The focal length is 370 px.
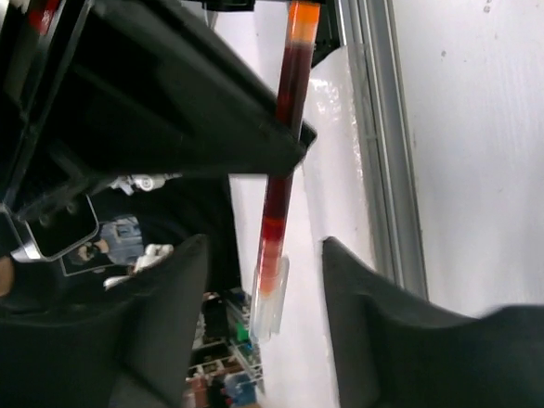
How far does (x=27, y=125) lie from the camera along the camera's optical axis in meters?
0.124

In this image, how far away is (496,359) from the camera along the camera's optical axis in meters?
0.035

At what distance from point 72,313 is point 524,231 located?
0.774 ft

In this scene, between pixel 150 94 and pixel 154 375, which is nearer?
pixel 154 375

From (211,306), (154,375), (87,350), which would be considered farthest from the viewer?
(211,306)

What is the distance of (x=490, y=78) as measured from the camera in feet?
0.724

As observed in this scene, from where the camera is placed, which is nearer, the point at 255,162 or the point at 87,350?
the point at 87,350

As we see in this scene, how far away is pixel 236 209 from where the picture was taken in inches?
35.75

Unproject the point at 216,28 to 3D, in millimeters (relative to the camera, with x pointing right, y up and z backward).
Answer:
(-134, 426, -871)

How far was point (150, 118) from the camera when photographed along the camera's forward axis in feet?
0.406

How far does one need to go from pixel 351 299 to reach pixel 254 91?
0.075m

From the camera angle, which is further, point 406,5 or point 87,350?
point 406,5

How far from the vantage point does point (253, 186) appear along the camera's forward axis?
2.420 feet

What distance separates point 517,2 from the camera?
199 millimetres

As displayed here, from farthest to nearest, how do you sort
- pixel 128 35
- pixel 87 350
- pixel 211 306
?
pixel 211 306 → pixel 128 35 → pixel 87 350

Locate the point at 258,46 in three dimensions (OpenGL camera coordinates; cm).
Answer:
(-2.3, 26.7, -61.2)

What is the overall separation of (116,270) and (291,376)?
1.844 ft

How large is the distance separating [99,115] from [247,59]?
1.976ft

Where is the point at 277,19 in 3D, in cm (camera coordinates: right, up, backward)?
(0.7, 26.9, -52.1)

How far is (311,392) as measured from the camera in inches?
22.23

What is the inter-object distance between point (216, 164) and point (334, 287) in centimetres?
5.7

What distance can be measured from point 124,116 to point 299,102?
6.0 cm

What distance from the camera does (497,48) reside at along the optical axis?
0.214 metres
